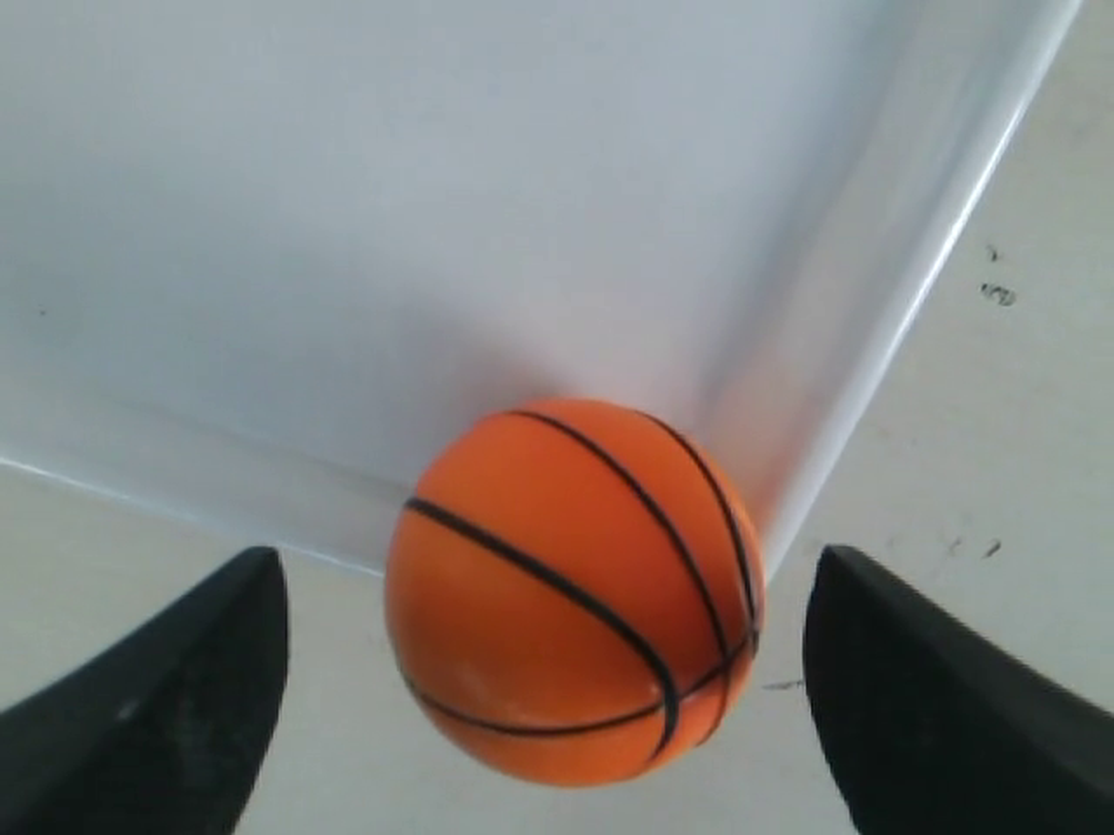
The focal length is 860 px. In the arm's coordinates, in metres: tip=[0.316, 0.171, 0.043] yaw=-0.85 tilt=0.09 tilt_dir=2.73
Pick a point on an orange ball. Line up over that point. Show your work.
Orange ball: pixel (575, 587)
Going straight down, the gripper lands at: (550, 609)
Error right in the picture ≈ 0.003 m
Error up in the picture ≈ 0.008 m
Picture right, in the arm's axes = (cos(yaw), sin(yaw)) = (cos(-0.85), sin(-0.85)) = (0.660, -0.751)
Picture up, in the arm's axes = (-sin(yaw), cos(yaw)) = (0.751, 0.660)
Move = error right * picture right + error up * picture up = 0.003 * (0.660, -0.751) + 0.008 * (0.751, 0.660) = (0.008, 0.003) m
New position = tip + move = (0.316, 0.171) + (0.008, 0.003) = (0.324, 0.174) m
Length of the move = sqrt(0.008^2 + 0.003^2) = 0.009 m
Lined up before moving (within 0.02 m)? 0.009 < 0.02, so yes
